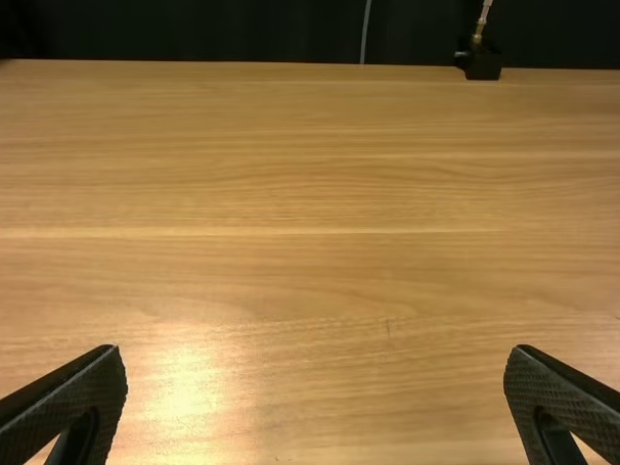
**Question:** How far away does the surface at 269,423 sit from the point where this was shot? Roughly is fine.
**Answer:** It's 20 centimetres away.

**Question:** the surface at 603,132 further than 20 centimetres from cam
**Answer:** Yes.

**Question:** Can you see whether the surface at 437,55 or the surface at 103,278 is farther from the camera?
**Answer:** The surface at 437,55, I'd say.

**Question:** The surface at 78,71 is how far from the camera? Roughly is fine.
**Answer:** Approximately 52 centimetres.

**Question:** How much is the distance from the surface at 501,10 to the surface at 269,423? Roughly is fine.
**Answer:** 62 centimetres

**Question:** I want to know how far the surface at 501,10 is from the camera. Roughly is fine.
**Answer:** I'd say 56 centimetres.

